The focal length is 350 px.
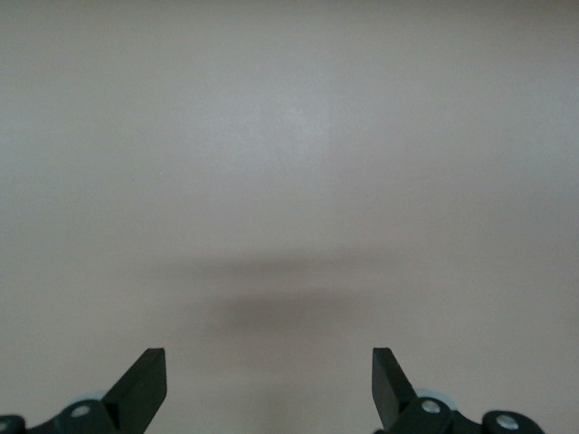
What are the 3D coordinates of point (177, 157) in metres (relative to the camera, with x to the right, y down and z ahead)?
(-0.181, -0.100, 0.554)

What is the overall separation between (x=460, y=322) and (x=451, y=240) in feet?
0.47

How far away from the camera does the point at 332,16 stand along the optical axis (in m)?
0.53

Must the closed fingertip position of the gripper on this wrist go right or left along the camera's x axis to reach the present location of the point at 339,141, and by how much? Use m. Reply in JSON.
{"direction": "right", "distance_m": 0.085}

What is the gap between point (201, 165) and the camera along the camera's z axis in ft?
1.82

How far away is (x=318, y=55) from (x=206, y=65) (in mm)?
173

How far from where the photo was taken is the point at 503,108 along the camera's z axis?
1.820ft

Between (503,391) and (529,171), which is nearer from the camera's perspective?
(529,171)

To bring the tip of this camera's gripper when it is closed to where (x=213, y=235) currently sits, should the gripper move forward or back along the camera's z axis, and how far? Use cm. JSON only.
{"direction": "forward", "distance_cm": 40.7}

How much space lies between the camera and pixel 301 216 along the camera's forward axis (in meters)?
0.57

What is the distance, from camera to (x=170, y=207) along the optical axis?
56.4 cm

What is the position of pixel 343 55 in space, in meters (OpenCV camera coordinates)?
(0.079, -0.256, 0.539)

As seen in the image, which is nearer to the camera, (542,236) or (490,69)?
(490,69)

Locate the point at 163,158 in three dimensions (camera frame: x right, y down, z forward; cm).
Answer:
(-20.4, -9.9, 55.4)

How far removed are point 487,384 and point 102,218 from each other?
2.351ft

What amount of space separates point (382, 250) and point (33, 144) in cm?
58.2

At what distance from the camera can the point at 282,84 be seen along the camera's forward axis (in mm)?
543

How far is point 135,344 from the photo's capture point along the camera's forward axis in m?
0.59

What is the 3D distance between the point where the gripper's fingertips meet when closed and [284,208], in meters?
0.41

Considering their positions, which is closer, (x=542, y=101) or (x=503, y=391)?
(x=542, y=101)

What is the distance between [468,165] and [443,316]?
25.8 centimetres

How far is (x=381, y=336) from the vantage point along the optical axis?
23.58 inches

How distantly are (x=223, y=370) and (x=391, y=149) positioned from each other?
46.4 centimetres

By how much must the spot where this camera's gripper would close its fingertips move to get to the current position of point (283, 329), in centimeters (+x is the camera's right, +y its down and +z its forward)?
(-0.4, 12.2, 42.9)

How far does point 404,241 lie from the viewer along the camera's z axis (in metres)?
0.58
